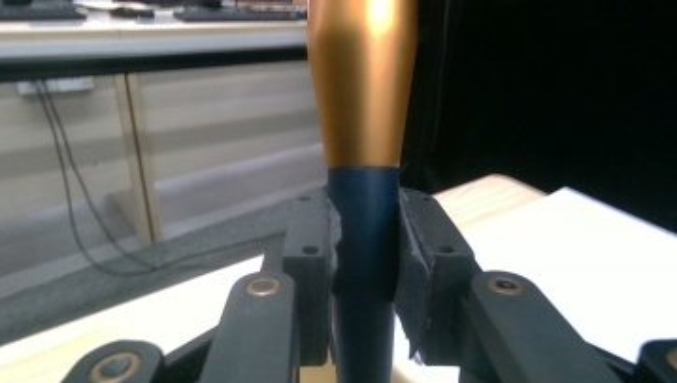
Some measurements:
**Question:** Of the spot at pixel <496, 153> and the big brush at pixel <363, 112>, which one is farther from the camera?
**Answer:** The spot at pixel <496, 153>

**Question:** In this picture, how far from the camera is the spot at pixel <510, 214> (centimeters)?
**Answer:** About 51.1 cm

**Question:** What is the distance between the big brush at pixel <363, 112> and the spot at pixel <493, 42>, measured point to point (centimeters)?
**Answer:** About 130.7 cm

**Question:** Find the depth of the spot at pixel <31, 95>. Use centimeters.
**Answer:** About 101.0 cm

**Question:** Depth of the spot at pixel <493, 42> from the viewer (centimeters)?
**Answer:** About 123.0 cm

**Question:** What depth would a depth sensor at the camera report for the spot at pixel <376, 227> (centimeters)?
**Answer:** About 8.4 cm

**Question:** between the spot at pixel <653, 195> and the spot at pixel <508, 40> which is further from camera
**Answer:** The spot at pixel <508, 40>

